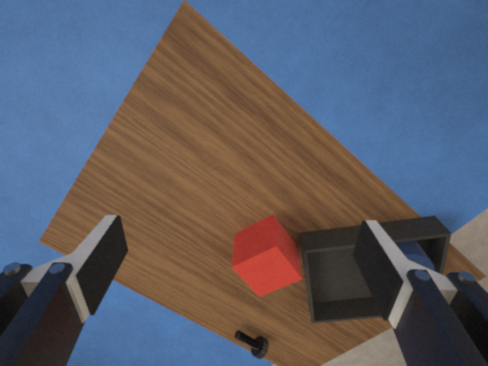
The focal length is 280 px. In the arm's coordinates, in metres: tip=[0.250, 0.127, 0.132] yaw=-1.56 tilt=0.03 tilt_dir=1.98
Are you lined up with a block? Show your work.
Block: pixel (265, 256)
Where the gripper would land: (248, 128)
Error right in the image ≈ 0.022 m
Error up in the image ≈ -0.113 m
Image right, in the arm's axes = (cos(yaw), sin(yaw)) = (cos(-1.56), sin(-1.56)) = (0.011, -1.000)
Image up, in the arm's axes = (-sin(yaw), cos(yaw)) = (1.000, 0.011)
Move = error right * image right + error up * image up = 0.022 * (0.011, -1.000) + (-0.113) * (1.000, 0.011) = (-0.113, -0.023) m
New position = tip + move = (0.250, 0.127) + (-0.113, -0.023) = (0.137, 0.104) m
Distance to move = sqrt((-0.113)^2 + (-0.023)^2) = 0.115 m
Lined up (within 0.02 m)? 0.115 >= 0.02, so no
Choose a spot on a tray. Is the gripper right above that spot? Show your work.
Tray: pixel (342, 273)
Where the gripper would land: (248, 128)
Error right in the image ≈ 0.126 m
Error up in the image ≈ -0.183 m
Image right, in the arm's axes = (cos(yaw), sin(yaw)) = (cos(-1.56), sin(-1.56)) = (0.011, -1.000)
Image up, in the arm's axes = (-sin(yaw), cos(yaw)) = (1.000, 0.011)
Move = error right * image right + error up * image up = 0.126 * (0.011, -1.000) + (-0.183) * (1.000, 0.011) = (-0.182, -0.128) m
New position = tip + move = (0.250, 0.127) + (-0.182, -0.128) = (0.068, -0.001) m
Distance to move = sqrt((-0.182)^2 + (-0.128)^2) = 0.223 m
Lined up (within 0.02 m)? 0.223 >= 0.02, so no
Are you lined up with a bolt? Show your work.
Bolt: pixel (255, 344)
Where the gripper would land: (248, 128)
Error right in the image ≈ 0.022 m
Error up in the image ≈ -0.320 m
Image right, in the arm's axes = (cos(yaw), sin(yaw)) = (cos(-1.56), sin(-1.56)) = (0.011, -1.000)
Image up, in the arm's axes = (-sin(yaw), cos(yaw)) = (1.000, 0.011)
Move = error right * image right + error up * image up = 0.022 * (0.011, -1.000) + (-0.320) * (1.000, 0.011) = (-0.320, -0.026) m
New position = tip + move = (0.250, 0.127) + (-0.320, -0.026) = (-0.070, 0.101) m
Distance to move = sqrt((-0.320)^2 + (-0.026)^2) = 0.321 m
Lined up (within 0.02 m)? 0.321 >= 0.02, so no
